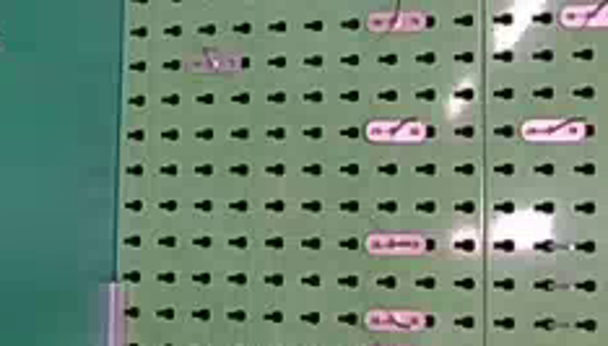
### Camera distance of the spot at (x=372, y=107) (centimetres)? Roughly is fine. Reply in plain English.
The camera sees the spot at (x=372, y=107) at a depth of 78 cm.

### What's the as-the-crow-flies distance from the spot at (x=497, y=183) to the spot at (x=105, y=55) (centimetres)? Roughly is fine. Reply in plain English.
The vector from the spot at (x=497, y=183) to the spot at (x=105, y=55) has a length of 54 cm.

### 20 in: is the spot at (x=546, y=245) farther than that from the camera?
Yes

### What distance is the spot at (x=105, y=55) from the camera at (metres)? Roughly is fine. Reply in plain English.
The spot at (x=105, y=55) lies at roughly 0.75 m from the camera.

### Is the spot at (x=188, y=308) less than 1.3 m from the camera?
Yes

